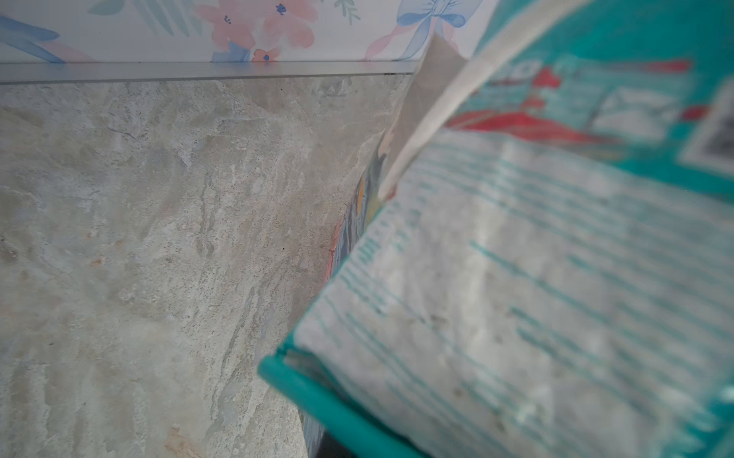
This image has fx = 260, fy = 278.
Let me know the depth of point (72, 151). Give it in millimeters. ~281 millimeters
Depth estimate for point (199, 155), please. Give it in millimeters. ~318 millimeters
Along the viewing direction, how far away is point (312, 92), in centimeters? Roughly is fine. ~38 centimeters
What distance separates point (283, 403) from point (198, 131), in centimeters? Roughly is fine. ~33 centimeters
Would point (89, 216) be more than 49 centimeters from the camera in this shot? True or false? false
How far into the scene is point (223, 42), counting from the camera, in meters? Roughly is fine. ~0.34 meters
